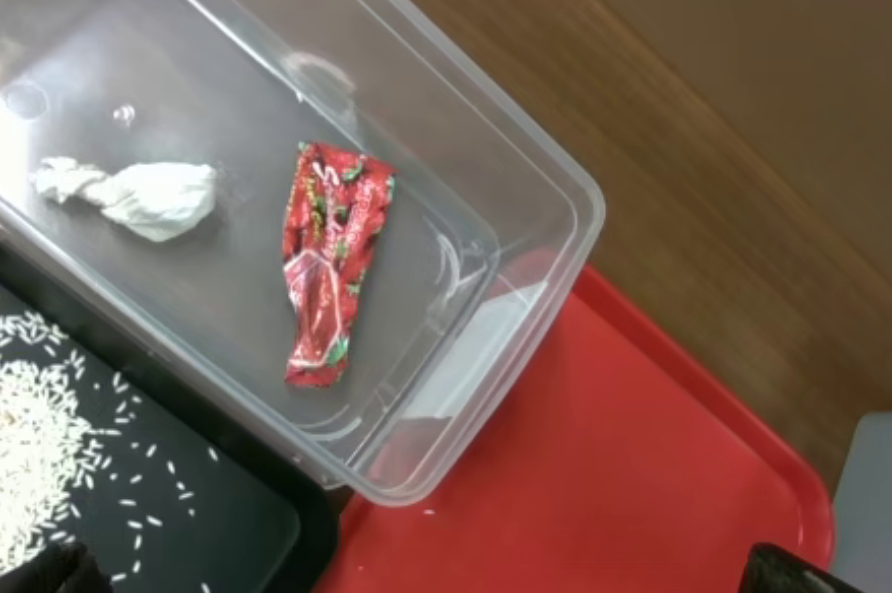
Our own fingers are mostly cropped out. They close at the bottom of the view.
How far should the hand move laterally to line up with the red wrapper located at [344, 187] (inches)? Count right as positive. -1.7
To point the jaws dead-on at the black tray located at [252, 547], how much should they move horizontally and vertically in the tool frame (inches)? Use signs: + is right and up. [-3.2, -6.1]
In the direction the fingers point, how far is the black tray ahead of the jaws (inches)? 6.8
